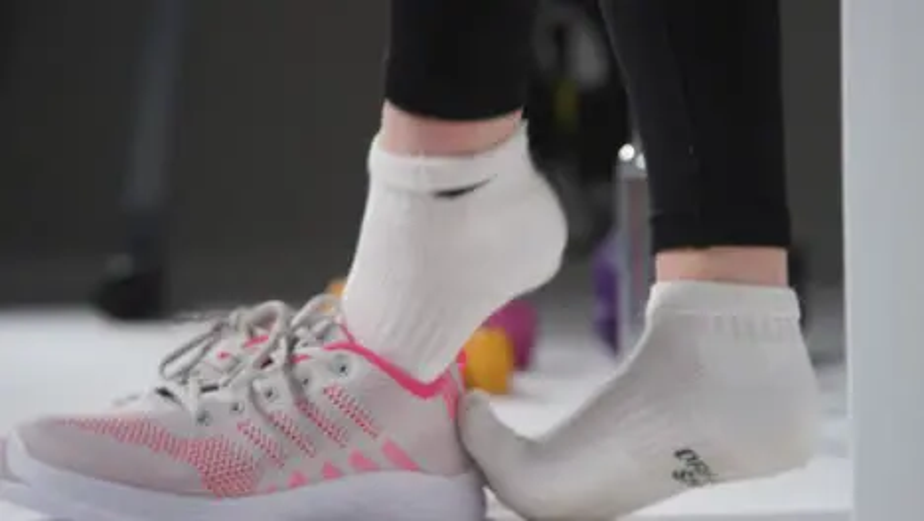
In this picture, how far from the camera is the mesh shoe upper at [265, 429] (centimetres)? 107.1
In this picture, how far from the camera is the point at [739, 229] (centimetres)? 100.5
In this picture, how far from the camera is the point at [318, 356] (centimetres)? 109.0
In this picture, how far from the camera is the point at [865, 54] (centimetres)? 87.8
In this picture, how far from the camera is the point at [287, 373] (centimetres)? 108.7
